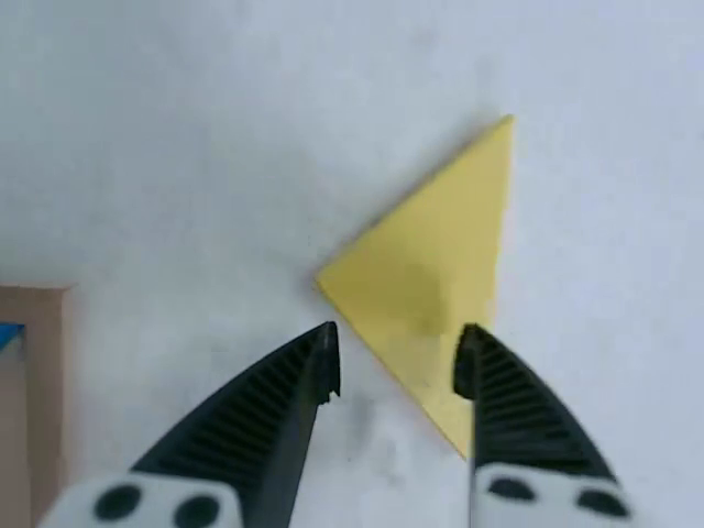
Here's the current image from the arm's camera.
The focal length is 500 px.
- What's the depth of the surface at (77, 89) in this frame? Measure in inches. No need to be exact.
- about 6 inches
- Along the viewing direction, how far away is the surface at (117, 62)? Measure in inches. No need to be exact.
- about 6 inches
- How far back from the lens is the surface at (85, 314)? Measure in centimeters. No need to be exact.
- about 15 centimeters
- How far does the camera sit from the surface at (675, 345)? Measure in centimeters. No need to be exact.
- about 16 centimeters
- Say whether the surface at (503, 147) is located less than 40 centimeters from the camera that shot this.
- yes
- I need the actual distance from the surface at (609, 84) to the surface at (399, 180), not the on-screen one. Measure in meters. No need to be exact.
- about 0.07 meters
